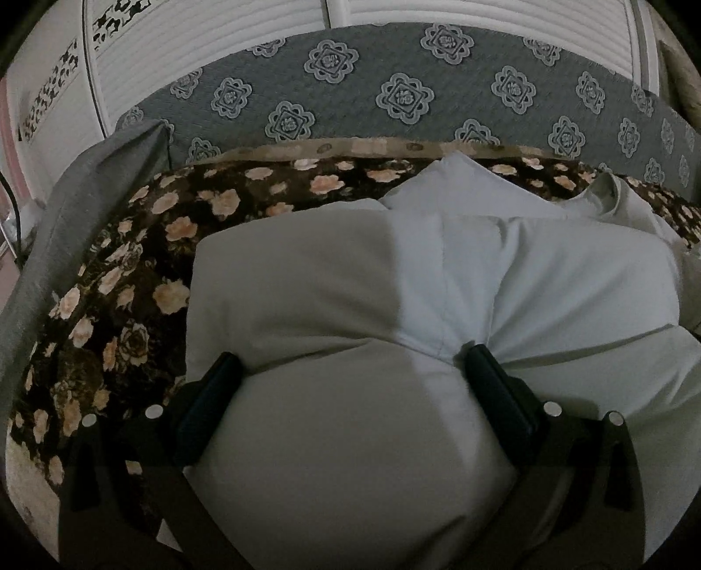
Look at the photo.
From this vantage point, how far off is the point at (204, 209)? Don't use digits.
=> two hundred fifty-five millimetres
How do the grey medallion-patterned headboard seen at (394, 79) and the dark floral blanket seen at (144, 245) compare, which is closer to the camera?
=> the dark floral blanket
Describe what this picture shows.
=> A two-fingered gripper reaches toward a pale, puffy padded item lying on dark flowered bedding, with a grey patterned fabric surface and white panels behind.
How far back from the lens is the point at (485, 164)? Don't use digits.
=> two hundred sixty-seven millimetres
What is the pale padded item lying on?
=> It is lying on the dark flowered bedding.
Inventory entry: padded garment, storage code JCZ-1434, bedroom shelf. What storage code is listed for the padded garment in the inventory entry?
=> JCZ-1434
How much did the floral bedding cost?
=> The photo can't tell that.
